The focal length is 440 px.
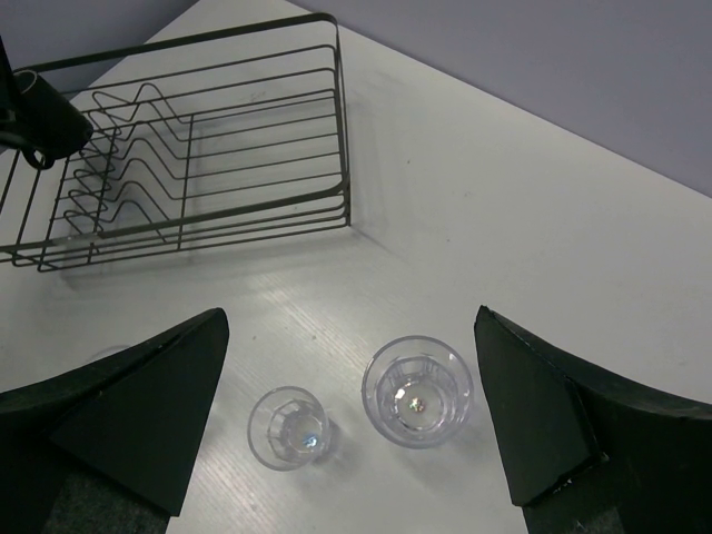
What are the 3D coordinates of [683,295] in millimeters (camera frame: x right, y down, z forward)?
(309, 30, 420)

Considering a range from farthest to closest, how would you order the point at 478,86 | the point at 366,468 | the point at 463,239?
the point at 478,86 > the point at 463,239 > the point at 366,468

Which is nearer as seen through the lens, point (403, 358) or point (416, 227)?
point (403, 358)

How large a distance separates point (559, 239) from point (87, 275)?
1.766 ft

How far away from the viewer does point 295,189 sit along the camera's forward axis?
0.526 meters

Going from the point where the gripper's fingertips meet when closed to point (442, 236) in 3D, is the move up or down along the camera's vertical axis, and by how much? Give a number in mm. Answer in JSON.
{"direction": "up", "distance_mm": 49}

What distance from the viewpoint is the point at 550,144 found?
0.515 metres

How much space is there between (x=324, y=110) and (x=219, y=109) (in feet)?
0.487

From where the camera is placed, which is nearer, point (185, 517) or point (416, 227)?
point (185, 517)

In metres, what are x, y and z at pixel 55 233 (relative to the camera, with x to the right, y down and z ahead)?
(-0.389, -0.040, 0.543)

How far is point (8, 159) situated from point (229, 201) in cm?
36.4

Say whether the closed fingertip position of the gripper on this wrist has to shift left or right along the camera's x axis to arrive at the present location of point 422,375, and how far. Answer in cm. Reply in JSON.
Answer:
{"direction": "right", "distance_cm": 5.8}

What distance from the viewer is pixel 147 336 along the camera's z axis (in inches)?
18.54

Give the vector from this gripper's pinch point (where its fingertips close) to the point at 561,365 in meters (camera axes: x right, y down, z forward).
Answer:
(0.048, 0.003, -0.056)

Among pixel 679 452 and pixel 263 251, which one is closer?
pixel 679 452

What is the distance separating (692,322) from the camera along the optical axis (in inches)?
16.06

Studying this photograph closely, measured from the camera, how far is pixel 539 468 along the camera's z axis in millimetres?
94

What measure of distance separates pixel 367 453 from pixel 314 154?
0.349m

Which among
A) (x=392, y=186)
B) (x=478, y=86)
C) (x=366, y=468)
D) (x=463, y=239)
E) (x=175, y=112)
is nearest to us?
(x=366, y=468)

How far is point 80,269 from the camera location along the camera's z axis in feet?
1.703

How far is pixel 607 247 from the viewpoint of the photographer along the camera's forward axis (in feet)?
1.478

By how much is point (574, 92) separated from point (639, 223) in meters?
0.158

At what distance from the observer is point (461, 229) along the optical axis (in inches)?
18.89

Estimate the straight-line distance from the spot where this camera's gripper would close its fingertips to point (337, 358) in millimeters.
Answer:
296

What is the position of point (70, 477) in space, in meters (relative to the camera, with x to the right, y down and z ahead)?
(-0.049, 0.035, 0.072)

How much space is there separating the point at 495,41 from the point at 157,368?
0.525 metres

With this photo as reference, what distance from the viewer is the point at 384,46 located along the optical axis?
620mm
